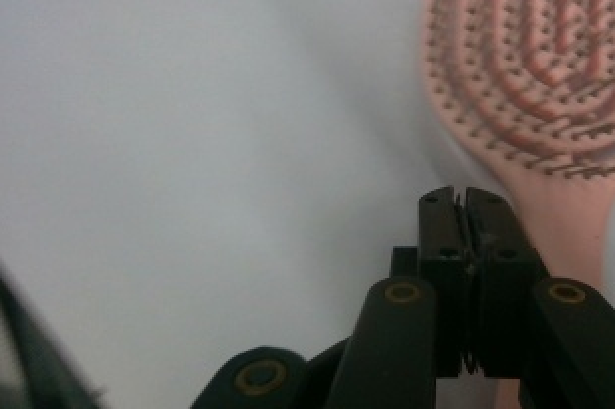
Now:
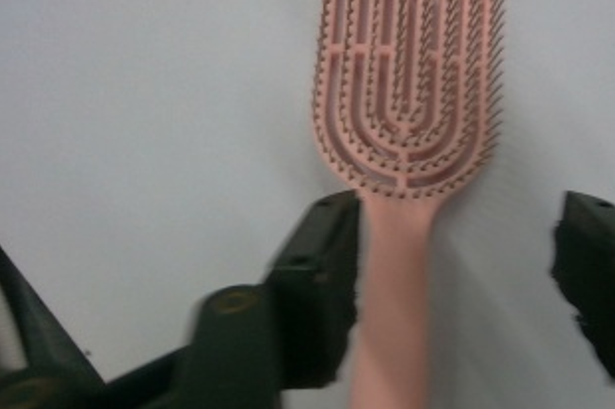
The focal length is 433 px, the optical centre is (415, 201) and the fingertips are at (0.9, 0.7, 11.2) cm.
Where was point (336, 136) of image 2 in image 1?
[463, 85]
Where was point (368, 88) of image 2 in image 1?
[507, 15]
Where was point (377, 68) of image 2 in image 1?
out of view
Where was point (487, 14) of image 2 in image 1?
out of view
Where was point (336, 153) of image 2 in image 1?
[464, 111]
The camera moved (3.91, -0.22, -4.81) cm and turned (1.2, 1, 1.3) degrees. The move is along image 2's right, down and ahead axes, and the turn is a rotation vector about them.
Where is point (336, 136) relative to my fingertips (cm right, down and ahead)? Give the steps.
In image 1: (463, 85)
Lens distortion: small
Corrected for the turn = (463, 85) rotated by (-1.2, -1, -1.3) degrees = (453, 94)
Shift in x = 453 - 336 = 117 px
Pixels from centre = 453 - 415 = 38 px
Depth = (focal length · move right - pixels from centre · move ahead) / shift = (433 · 3.91 - 38 · (-4.81)) / 117 = (1693.03 - (-182.78)) / 117 = 1875.81 / 117 = 16.0 cm
Right of the camera = (x - centre x) · depth / focal length = (336 - 415) · 16.0 / 433 = -2.9 cm
Down from the camera = (y - centre y) · depth / focal length = (136 - 201) · 16.0 / 433 = -2.4 cm
Offset = (right, down, depth) - fingertips = (-2.9, -2.4, 16.0) - (0.9, 0.7, 11.2) = (-3.8, -3.1, 4.8) cm
Between the fingers? no
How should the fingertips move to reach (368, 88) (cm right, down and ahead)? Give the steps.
In image 1: (507, 15)
Lens distortion: small
Corrected for the turn = (507, 15) rotated by (-1.2, -1, -1.3) degrees = (494, 24)
Shift in x = 494 - 368 = 126 px
Pixels from centre = 494 - 415 = 79 px
Depth = (focal length · move right - pixels from centre · move ahead) / shift = (433 · 3.91 - 79 · (-4.81)) / 126 = (1693.03 - (-379.99)) / 126 = 2073.02 / 126 = 16.5 cm
Right of the camera = (x - centre x) · depth / focal length = (368 - 415) · 16.5 / 433 = -1.8 cm
Down from the camera = (y - centre y) · depth / focal length = (88 - 201) · 16.5 / 433 = -4.3 cm
Offset = (right, down, depth) - fingertips = (-1.8, -4.3, 16.5) - (0.9, 0.7, 11.2) = (-2.7, -5.0, 5.3) cm
Between the fingers? no
